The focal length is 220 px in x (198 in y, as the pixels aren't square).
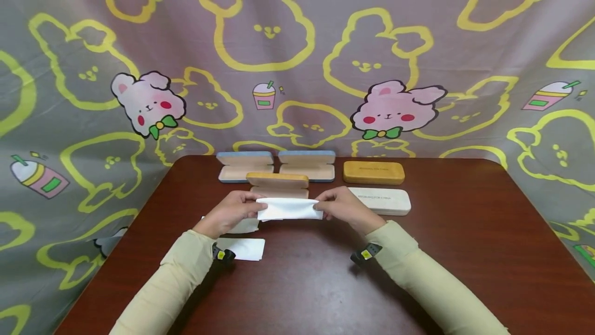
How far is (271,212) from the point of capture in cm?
48.3

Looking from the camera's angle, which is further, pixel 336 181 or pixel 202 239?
pixel 336 181

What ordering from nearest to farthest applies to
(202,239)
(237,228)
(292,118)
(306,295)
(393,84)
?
(202,239), (306,295), (393,84), (237,228), (292,118)

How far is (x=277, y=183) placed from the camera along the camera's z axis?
1.931 feet

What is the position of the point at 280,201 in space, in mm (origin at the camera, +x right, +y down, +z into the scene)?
(-39, 84, 485)

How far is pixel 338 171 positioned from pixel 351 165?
0.233ft

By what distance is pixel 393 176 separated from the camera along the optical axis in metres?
0.58

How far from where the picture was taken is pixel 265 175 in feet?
1.82

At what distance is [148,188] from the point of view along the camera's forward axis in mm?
615

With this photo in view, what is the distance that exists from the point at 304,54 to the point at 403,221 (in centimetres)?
46.1

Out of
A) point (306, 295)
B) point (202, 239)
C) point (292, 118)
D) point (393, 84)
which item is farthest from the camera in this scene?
point (292, 118)

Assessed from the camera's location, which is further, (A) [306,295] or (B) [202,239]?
(A) [306,295]

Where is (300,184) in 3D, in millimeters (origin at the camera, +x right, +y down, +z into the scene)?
(7, 52, 591)

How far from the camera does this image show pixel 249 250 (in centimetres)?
49.4

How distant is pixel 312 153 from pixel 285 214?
0.677ft

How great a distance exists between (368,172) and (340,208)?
0.21m

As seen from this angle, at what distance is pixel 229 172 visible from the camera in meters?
0.66

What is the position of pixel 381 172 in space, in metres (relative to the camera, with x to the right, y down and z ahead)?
(0.224, 0.014, 0.589)

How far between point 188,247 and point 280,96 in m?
0.41

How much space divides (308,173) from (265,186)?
147mm

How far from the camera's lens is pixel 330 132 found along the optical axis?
0.62m

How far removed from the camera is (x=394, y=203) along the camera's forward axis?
51.7 cm
